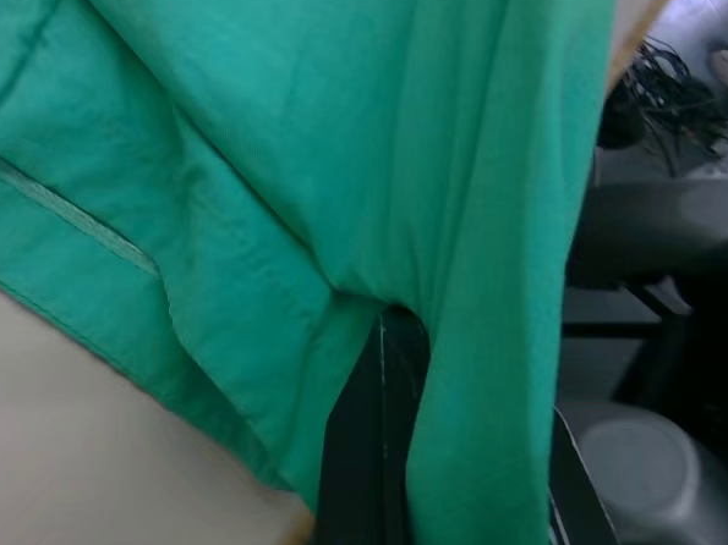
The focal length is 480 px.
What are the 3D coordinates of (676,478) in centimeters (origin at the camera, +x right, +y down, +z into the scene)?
(17.6, 11.7, 26.7)

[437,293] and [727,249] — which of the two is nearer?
[437,293]

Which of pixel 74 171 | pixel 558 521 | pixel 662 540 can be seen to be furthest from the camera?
pixel 662 540

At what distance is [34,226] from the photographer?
0.352 feet

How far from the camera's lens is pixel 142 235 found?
4.28 inches

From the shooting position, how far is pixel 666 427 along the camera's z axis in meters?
0.288

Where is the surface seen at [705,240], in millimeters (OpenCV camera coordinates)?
(258, -24, 357)

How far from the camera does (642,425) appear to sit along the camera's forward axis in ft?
0.959

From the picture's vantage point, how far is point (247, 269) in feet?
0.312

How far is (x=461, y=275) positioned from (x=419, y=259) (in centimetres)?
1.5

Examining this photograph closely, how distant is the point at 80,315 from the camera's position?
108 millimetres

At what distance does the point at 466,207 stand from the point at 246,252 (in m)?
0.048

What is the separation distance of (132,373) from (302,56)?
8.1 cm

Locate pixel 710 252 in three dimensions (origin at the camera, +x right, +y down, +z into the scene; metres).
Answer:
(0.260, -0.015, 0.355)

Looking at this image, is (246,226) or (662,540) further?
(662,540)

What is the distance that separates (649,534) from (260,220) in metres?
0.284

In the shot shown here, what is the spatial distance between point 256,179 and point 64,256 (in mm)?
50

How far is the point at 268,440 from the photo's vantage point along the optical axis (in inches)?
3.73

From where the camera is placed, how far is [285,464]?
0.310 feet

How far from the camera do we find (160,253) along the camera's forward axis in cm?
10.8

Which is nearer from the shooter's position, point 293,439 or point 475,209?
point 475,209

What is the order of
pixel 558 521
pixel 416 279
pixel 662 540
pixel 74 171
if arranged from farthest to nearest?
pixel 662 540 > pixel 74 171 > pixel 416 279 > pixel 558 521
